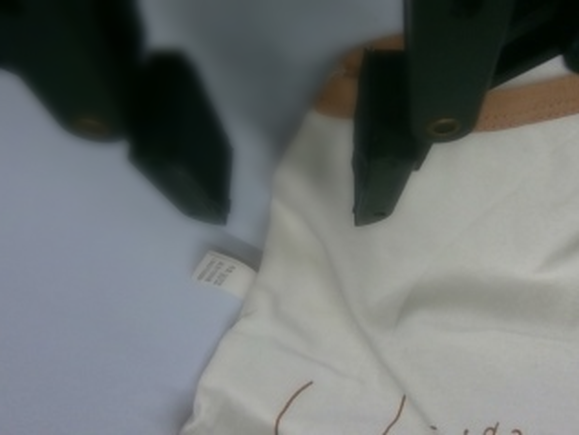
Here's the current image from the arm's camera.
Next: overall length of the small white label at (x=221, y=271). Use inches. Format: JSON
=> {"value_in": 0.8}
